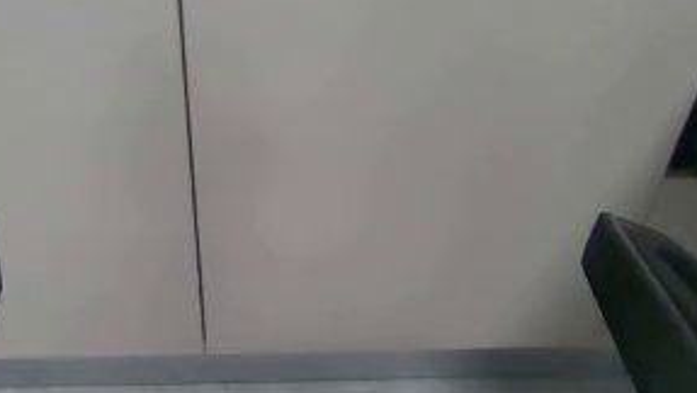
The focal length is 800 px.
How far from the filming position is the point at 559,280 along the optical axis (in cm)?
83.2

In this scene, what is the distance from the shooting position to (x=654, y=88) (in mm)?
699

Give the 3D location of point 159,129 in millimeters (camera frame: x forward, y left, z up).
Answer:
(653, 158, 56)

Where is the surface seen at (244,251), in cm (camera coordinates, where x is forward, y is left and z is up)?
(75.2, 10.1, -5.3)

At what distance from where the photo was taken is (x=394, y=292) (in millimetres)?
813

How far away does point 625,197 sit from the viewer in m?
0.769

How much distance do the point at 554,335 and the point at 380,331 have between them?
195mm

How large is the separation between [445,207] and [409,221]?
0.117 ft

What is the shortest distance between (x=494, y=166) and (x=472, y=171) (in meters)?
0.019

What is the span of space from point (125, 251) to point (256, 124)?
0.610 feet

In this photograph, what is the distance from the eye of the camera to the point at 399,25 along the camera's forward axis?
2.059 feet

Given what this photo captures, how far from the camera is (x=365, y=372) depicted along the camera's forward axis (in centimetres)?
96.3

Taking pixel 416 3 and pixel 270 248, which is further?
pixel 270 248

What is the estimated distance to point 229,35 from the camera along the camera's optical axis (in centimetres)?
61.1

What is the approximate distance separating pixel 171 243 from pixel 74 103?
0.171 metres

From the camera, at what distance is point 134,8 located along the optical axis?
0.585 meters

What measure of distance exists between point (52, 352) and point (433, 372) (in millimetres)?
457

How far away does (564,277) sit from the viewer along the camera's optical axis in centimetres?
82.9

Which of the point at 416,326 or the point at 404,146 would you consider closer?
the point at 404,146

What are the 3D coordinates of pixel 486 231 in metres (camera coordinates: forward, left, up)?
(0.777, -0.130, -0.035)
